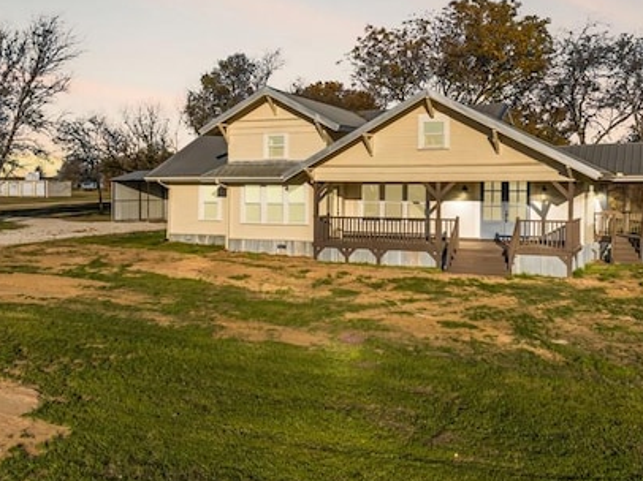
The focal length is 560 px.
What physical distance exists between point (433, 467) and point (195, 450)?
2.36 metres

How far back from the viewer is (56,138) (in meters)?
38.4

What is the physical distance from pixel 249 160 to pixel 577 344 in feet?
52.2

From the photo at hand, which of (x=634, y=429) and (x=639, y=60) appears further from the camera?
(x=639, y=60)

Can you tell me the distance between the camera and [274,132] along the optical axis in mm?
22253

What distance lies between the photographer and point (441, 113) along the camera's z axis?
18.2 meters

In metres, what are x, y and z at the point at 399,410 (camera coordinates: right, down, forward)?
(0.95, 2.02, 6.82)

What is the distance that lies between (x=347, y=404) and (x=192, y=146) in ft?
73.3

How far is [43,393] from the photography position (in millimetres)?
7533

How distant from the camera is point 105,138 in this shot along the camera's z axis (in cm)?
5207

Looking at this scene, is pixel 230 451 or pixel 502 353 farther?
pixel 502 353

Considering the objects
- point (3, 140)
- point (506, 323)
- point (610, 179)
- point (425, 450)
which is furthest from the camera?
point (3, 140)

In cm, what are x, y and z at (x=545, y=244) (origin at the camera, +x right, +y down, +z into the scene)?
(696, 10, 1702)

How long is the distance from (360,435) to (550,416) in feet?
7.48

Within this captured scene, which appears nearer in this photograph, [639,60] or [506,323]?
[506,323]

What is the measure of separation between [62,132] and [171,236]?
19729 millimetres

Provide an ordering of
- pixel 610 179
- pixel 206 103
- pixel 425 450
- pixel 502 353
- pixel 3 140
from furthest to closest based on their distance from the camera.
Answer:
pixel 206 103 → pixel 3 140 → pixel 610 179 → pixel 502 353 → pixel 425 450

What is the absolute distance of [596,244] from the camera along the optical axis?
66.8ft

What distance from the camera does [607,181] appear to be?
1911 centimetres

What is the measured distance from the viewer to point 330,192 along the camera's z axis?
20.7m

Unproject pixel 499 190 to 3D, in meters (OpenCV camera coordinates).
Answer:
(6.23, -1.76, 19.09)

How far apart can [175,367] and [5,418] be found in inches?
85.9

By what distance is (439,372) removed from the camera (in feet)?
26.6
